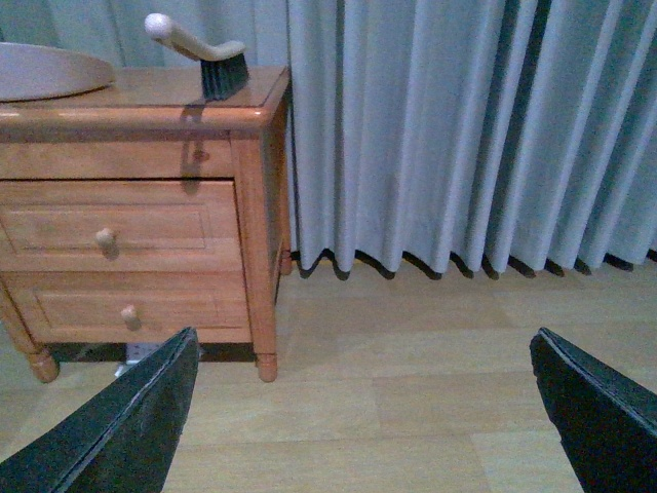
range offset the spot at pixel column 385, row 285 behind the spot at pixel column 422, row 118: 21.5 centimetres.
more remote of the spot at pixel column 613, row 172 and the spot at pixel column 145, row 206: The spot at pixel column 613, row 172.
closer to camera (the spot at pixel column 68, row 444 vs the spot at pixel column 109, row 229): The spot at pixel column 68, row 444.
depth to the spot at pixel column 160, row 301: 65.4 centimetres.
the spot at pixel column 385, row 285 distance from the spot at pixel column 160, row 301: 59.1 centimetres.
